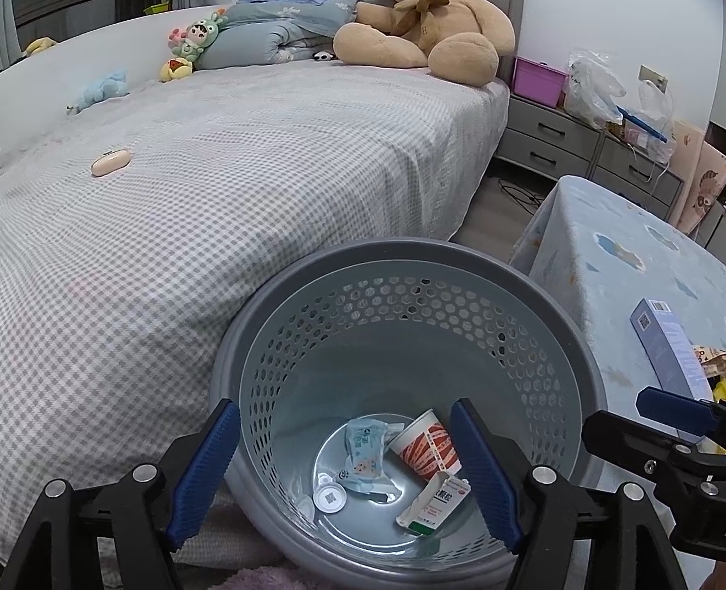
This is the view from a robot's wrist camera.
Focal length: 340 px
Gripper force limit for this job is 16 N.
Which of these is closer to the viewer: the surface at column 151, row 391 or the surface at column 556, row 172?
The surface at column 151, row 391
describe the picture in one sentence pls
A robot gripper with blue-padded fingers is over a round grey perforated basket with a paper cup and a few other small items in it, next to a bed with a checkered cover and plush toys, with a cloth-covered table on the right.
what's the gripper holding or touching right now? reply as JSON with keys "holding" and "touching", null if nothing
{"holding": null, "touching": null}
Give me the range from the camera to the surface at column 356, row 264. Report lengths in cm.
Approx. 28.5 cm
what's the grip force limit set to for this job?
The grip force limit is 16 N.
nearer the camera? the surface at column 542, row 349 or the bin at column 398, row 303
The surface at column 542, row 349
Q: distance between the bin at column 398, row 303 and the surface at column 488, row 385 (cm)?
Approx. 12.4 cm
